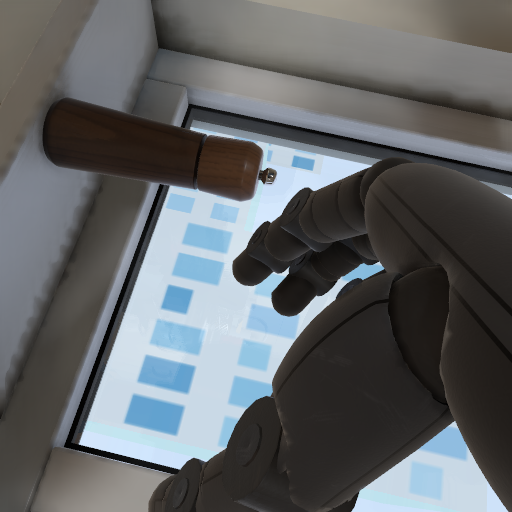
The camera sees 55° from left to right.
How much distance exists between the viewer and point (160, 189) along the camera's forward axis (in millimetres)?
538

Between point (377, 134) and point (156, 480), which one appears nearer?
point (156, 480)

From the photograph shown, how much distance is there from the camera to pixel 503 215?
8.7cm

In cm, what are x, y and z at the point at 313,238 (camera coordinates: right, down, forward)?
(2.0, -0.6, 16.9)

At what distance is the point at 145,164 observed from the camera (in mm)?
375

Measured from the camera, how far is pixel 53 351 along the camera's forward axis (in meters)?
0.43

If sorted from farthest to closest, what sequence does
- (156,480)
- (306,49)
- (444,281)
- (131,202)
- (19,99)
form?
(306,49) → (131,202) → (156,480) → (19,99) → (444,281)

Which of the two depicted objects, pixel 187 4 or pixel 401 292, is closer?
pixel 401 292

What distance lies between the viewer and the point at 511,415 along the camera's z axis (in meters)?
0.06

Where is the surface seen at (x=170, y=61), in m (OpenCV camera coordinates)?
(-0.101, -0.229, 0.578)

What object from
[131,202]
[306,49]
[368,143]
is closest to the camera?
[131,202]

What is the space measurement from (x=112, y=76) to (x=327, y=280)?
0.37 meters

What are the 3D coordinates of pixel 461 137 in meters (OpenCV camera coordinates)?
(0.231, -0.133, 0.553)

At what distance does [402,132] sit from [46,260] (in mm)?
397

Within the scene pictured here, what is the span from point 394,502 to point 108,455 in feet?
67.61

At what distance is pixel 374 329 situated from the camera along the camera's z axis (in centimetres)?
8.5

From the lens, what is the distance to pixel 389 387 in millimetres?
83

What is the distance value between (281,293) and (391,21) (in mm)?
411

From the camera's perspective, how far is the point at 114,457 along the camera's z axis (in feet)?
1.39

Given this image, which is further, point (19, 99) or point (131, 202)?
point (131, 202)

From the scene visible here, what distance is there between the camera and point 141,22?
51.9 centimetres

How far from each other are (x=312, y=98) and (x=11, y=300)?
1.250 ft

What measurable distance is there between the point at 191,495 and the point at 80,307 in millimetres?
356
